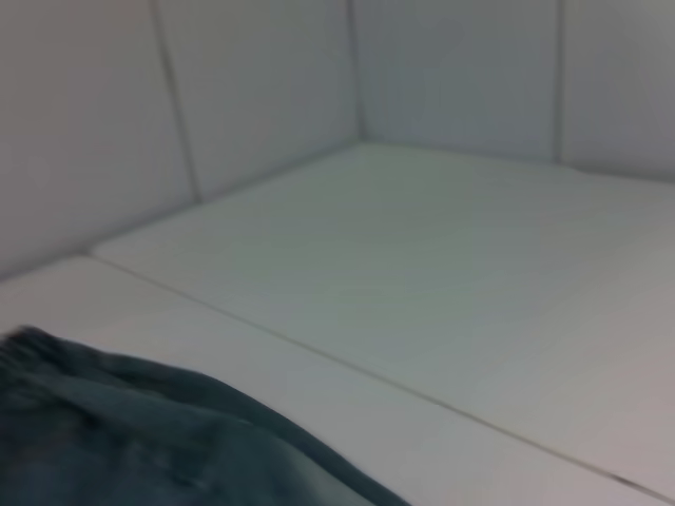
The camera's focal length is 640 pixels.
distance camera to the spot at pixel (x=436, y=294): 64.6 cm
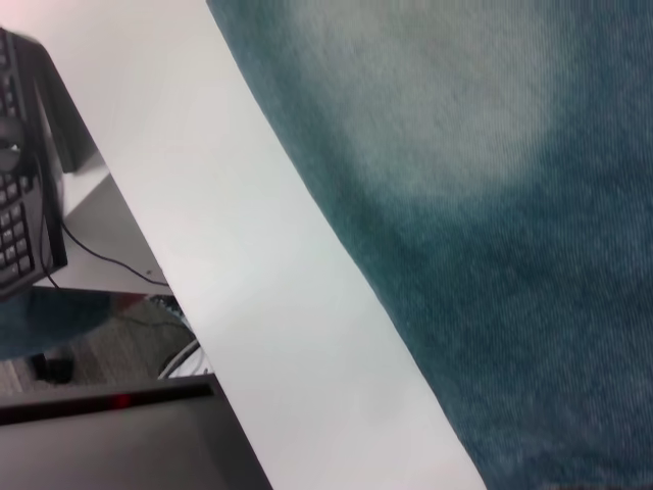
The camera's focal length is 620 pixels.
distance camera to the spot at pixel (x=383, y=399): 23.6 cm
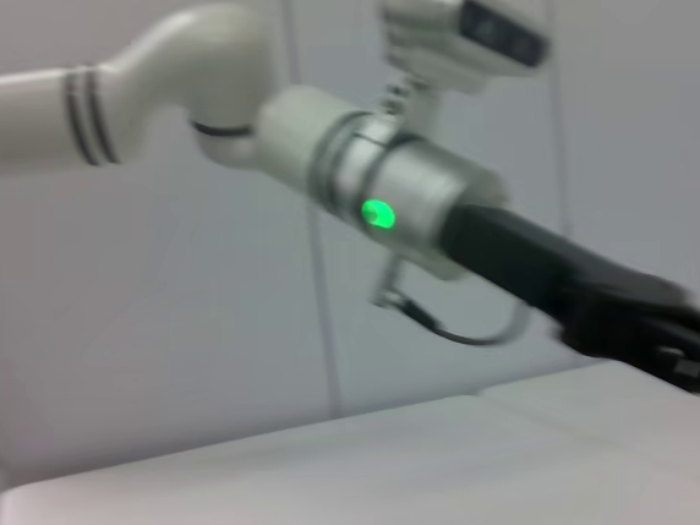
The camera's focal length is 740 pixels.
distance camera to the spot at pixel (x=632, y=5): 100.4 cm
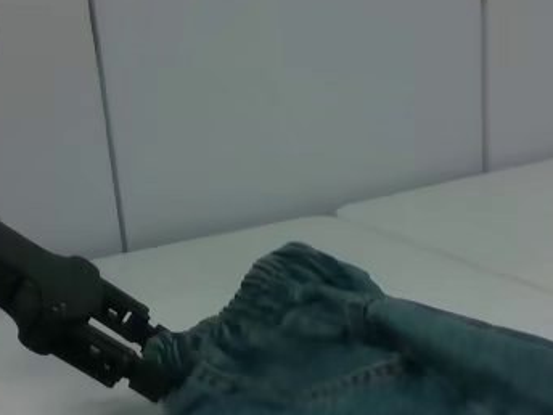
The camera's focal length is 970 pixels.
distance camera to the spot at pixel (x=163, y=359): 49.6 cm
